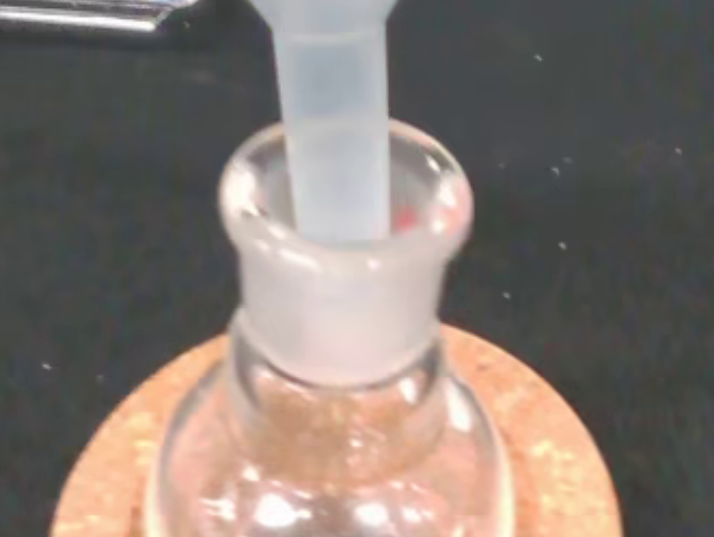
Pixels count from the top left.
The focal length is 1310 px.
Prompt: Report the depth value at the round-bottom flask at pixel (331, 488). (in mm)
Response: The camera is 152 millimeters from the round-bottom flask at pixel (331, 488).

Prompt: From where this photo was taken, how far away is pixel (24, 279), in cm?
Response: It's roughly 25.7 centimeters from the lens.

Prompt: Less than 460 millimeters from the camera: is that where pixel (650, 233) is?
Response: Yes

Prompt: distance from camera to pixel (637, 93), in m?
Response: That's 0.287 meters.

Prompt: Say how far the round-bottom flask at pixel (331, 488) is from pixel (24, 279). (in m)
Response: Just about 0.124 meters.

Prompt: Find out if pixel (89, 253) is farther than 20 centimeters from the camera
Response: Yes

